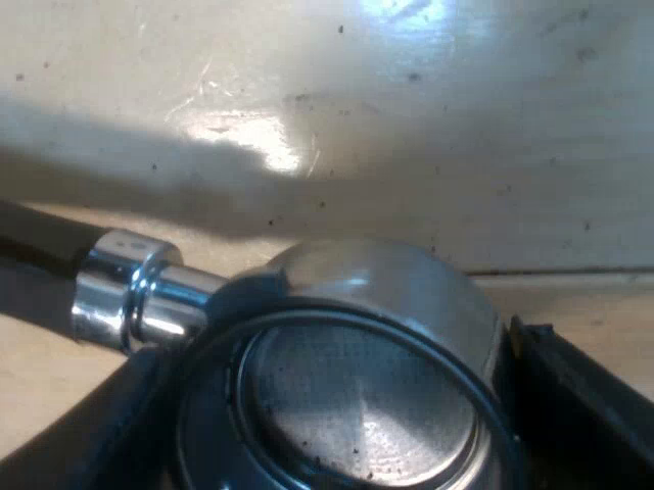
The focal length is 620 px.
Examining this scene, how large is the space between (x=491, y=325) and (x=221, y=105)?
3.15 inches

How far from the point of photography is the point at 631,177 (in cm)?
13.4

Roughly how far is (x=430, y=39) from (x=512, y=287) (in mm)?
61

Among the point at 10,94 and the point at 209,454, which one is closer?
the point at 209,454

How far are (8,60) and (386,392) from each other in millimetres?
120

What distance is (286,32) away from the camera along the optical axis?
0.136 metres

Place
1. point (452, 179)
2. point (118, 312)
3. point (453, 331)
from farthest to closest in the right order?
point (452, 179), point (118, 312), point (453, 331)

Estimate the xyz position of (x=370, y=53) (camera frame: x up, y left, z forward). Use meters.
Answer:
(0.043, -0.007, 0.134)

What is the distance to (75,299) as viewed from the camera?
12.3 centimetres

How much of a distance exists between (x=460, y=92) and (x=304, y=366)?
67 millimetres

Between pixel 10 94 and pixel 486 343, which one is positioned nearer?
pixel 486 343

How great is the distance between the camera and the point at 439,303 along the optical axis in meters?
0.105

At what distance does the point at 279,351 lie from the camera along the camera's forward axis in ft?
0.381

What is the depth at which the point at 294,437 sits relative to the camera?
12.1 centimetres

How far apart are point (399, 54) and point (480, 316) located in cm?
6.0

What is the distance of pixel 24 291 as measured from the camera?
0.125 metres

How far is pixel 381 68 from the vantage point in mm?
135

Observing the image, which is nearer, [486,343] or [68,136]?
[486,343]

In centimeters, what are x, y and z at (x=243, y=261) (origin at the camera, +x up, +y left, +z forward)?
(-0.2, 2.4, 16.3)

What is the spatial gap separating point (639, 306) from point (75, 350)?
0.509 ft

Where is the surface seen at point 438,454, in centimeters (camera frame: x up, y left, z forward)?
(-3.7, -1.9, 11.8)

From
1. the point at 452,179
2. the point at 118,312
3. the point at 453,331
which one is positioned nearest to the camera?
the point at 453,331

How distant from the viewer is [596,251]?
14.3cm
